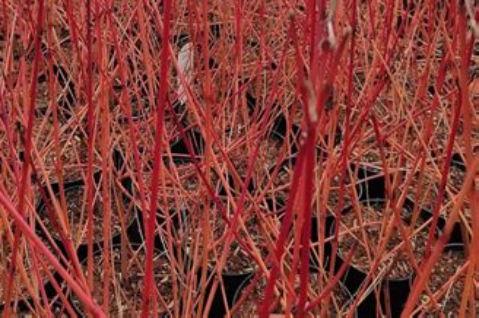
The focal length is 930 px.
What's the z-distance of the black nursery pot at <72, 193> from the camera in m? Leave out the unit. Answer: 1.61
